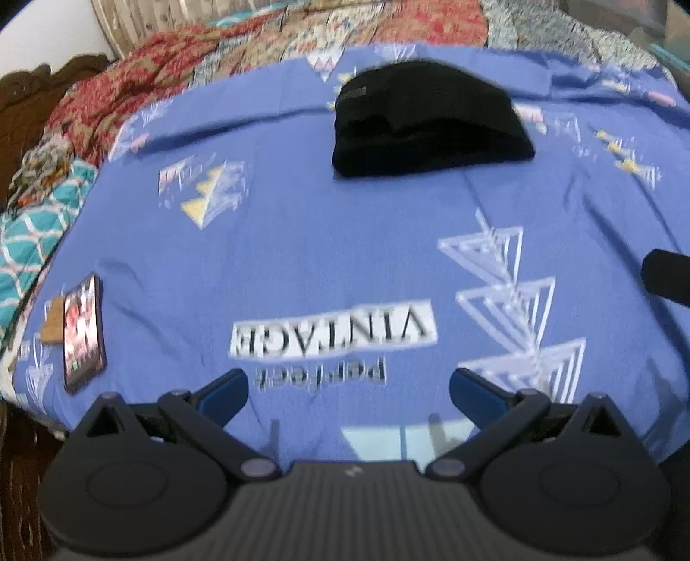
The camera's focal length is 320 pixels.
Quick one: depth of the pants @ <427, 123>?
Answer: about 30.5 centimeters
Quick one: depth of the surface at <516, 248>?
Answer: about 25.9 centimeters
Quick one: depth of the surface at <465, 540>?
Answer: about 3.9 centimeters
Quick one: depth of the surface at <584, 116>?
Answer: about 37.5 centimeters
